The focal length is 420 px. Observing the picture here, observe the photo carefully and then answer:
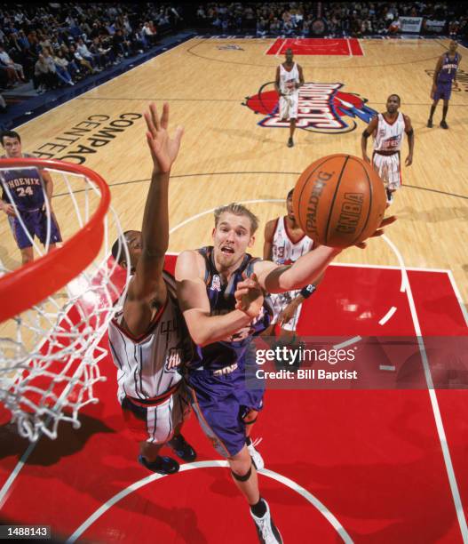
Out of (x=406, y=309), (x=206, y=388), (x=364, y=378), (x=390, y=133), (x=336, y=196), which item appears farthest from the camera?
(x=390, y=133)

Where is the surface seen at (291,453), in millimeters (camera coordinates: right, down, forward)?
(439, 1381, 3180)

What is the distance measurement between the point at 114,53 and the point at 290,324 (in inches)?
674

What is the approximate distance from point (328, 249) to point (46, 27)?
61.0 ft

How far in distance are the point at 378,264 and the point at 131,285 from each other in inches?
159

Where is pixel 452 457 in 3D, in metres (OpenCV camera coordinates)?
(1.64, 1.39, 3.13)

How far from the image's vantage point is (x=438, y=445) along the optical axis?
126 inches

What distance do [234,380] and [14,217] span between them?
9.95 ft

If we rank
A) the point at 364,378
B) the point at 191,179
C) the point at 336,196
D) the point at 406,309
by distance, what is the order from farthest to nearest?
the point at 191,179, the point at 406,309, the point at 364,378, the point at 336,196

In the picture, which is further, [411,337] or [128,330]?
[411,337]

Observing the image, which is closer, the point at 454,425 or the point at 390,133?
the point at 454,425

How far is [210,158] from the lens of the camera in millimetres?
8531

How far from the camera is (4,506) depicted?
2.84 meters

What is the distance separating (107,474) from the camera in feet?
10.00

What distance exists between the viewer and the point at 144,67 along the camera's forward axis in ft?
53.6

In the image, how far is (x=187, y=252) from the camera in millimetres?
2424

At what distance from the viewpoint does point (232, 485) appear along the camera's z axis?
118 inches

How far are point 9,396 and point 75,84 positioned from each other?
14.5m

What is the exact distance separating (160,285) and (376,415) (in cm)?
236

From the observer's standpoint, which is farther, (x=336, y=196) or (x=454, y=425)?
(x=454, y=425)

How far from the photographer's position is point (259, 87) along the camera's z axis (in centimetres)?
1341

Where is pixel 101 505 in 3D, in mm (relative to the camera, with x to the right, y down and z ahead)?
(-906, 1597, 2863)

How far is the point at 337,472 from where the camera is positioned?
306 cm
